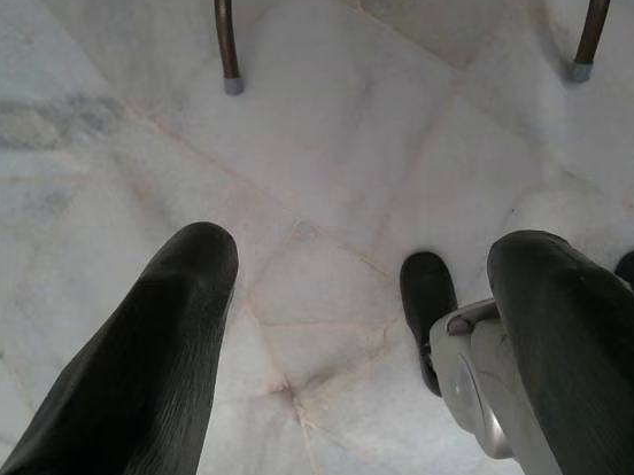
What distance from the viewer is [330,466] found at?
0.65 m

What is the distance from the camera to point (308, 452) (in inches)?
25.61

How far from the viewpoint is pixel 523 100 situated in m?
0.62

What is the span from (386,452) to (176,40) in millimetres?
650

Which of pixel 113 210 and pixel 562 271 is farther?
pixel 113 210

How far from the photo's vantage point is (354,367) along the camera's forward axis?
0.64 m

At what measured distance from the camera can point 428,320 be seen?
0.56 metres

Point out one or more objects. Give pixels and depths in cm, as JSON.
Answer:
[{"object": "pale marble floor", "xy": [340, 123], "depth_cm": 64.2}]

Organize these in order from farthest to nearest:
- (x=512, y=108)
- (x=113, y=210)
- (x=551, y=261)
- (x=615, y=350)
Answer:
(x=113, y=210) → (x=512, y=108) → (x=551, y=261) → (x=615, y=350)

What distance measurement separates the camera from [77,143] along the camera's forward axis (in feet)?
2.28

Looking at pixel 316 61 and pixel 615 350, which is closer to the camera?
pixel 615 350

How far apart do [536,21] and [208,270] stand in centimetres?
68.5

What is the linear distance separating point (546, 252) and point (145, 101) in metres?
0.69

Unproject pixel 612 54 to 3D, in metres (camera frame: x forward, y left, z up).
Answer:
(0.606, -0.397, 0.246)

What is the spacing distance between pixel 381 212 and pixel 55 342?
50.9cm

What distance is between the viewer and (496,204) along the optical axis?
2.020 ft

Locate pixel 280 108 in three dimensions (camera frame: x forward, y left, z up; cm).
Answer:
(65.2, 5.0, 18.1)

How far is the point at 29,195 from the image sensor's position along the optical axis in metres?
0.70
